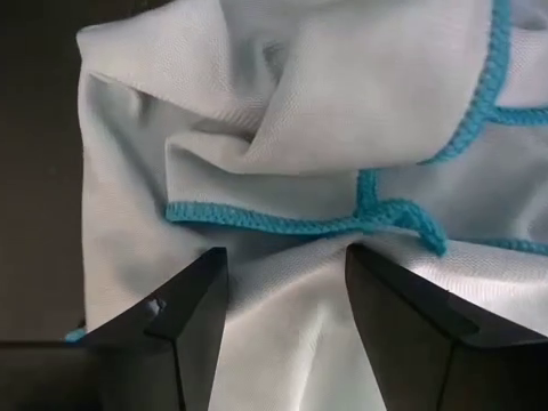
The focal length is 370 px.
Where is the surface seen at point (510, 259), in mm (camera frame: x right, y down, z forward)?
(68, 16, 108)

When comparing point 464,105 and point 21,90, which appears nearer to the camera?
point 464,105

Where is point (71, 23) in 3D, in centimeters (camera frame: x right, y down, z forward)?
(-6.8, -6.1, 12.1)

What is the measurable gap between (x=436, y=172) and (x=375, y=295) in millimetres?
49

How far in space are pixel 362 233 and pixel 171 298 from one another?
0.059 m

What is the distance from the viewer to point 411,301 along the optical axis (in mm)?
73

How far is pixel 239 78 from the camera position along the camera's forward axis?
0.318ft

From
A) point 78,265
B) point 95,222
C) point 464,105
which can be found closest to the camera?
point 464,105

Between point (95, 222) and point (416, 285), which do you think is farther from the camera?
point (95, 222)

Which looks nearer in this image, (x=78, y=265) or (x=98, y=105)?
(x=98, y=105)

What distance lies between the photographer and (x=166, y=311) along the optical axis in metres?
0.066

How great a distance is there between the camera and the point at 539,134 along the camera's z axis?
0.119m

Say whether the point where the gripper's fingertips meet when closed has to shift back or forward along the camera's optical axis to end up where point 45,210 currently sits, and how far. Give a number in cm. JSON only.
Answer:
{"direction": "forward", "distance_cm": 2.3}

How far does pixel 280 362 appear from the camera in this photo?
0.115 m

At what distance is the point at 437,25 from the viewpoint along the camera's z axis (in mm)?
87

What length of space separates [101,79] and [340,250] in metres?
0.084

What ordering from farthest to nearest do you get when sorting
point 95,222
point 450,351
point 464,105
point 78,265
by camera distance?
point 78,265, point 95,222, point 464,105, point 450,351

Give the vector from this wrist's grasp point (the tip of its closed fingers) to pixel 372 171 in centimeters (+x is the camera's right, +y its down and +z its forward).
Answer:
(2.2, -2.8, -0.1)

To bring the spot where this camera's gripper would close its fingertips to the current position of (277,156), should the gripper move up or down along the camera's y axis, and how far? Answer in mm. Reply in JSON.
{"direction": "up", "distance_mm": 31}

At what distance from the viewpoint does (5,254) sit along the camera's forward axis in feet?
0.443

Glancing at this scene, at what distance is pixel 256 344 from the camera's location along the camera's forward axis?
11.5cm

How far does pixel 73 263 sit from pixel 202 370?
8.6cm

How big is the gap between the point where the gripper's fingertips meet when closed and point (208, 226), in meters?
0.029

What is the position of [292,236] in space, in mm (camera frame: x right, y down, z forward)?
(5, 9, 111)

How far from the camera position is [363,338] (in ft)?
0.312

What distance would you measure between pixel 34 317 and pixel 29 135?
0.229 feet
